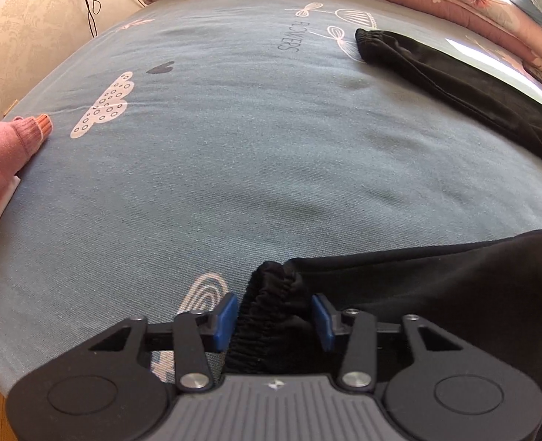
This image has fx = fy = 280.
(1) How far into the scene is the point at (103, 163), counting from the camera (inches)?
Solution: 9.0in.
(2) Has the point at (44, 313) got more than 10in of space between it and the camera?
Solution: No.
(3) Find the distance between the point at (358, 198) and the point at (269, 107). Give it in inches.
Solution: 5.0in.
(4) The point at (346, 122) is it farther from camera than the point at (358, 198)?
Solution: Yes.
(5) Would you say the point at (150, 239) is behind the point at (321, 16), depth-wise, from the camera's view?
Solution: No.
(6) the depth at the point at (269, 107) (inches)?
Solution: 9.9in.
